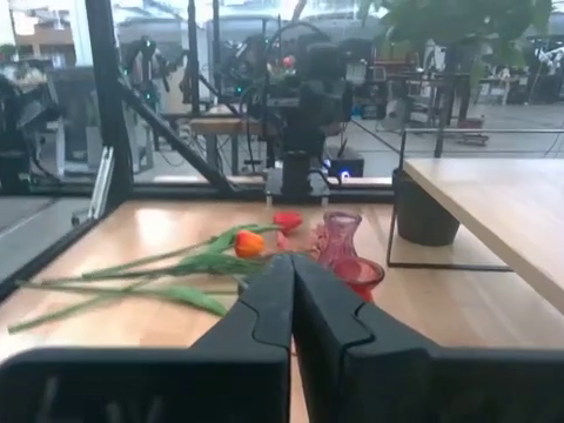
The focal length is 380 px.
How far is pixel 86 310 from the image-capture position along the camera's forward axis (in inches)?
15.81

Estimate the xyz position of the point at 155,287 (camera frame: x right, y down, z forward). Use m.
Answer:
(-0.152, 0.091, 0.449)

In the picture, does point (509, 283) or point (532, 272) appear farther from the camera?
point (509, 283)

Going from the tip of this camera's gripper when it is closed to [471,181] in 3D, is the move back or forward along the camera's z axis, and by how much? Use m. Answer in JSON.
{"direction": "forward", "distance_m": 0.274}

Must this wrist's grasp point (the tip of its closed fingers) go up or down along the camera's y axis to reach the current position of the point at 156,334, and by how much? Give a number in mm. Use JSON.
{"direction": "down", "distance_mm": 104}

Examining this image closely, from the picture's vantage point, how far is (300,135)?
0.716 meters

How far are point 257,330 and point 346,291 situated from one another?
0.081 feet

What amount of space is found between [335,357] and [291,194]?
66.8cm

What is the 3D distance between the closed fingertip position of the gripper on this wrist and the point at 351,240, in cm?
28.0

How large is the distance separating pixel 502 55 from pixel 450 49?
2.23 inches

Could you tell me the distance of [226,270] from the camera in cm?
48.4

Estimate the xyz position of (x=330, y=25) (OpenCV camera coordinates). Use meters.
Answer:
(0.071, -0.276, 0.571)

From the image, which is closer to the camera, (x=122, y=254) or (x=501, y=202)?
(x=501, y=202)

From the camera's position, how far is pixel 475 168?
42.6cm

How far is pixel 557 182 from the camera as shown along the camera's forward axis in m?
0.382

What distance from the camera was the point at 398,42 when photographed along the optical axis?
1.604ft

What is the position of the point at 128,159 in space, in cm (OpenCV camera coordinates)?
(-30.5, -10.4, 73.5)

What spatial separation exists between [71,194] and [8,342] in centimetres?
46.8

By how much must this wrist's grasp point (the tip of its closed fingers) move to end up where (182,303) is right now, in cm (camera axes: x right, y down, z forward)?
(-11.3, 8.5, 31.1)

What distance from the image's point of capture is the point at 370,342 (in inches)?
2.43

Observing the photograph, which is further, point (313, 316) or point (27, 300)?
point (27, 300)

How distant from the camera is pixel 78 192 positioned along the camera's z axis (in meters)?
0.754

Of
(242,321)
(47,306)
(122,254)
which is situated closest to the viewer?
(242,321)

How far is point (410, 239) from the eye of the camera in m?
0.588

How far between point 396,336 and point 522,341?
397mm

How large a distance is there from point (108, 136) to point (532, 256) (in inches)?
27.55

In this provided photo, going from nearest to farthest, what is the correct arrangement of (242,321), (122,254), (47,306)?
1. (242,321)
2. (47,306)
3. (122,254)
